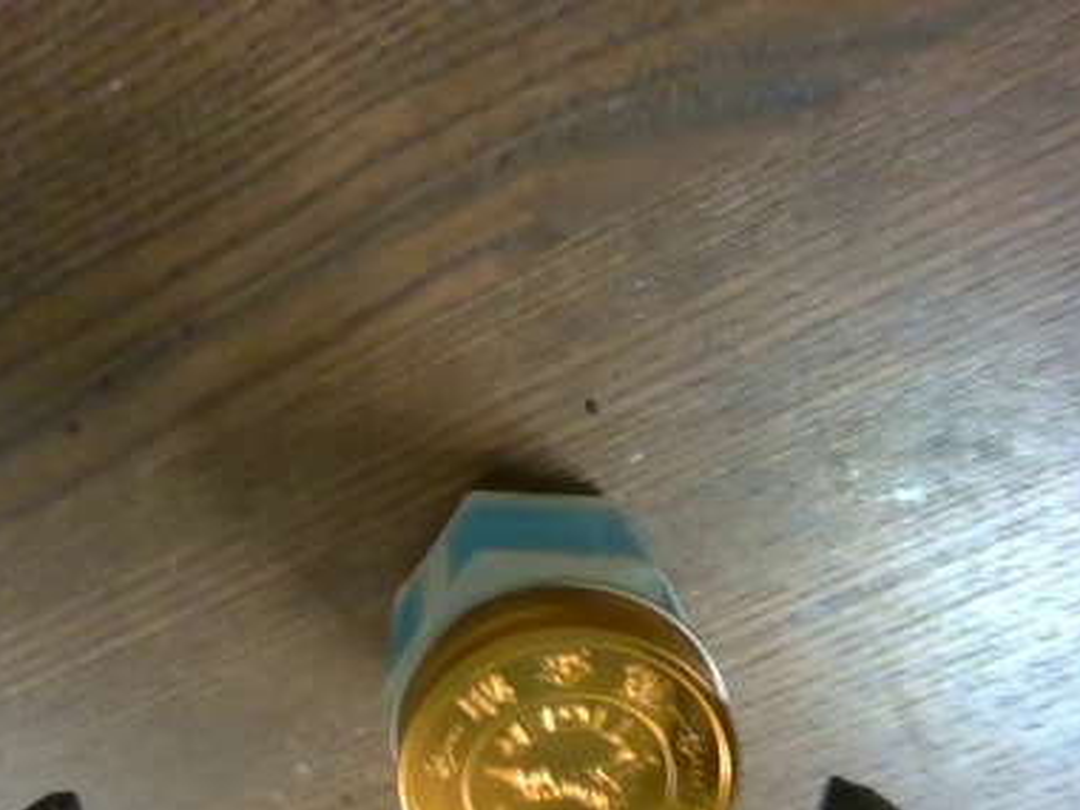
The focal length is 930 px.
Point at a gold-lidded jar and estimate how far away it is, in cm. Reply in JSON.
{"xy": [555, 683], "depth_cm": 9.9}
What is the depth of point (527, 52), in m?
0.126
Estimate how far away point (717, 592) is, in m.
0.150
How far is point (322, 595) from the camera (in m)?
0.152
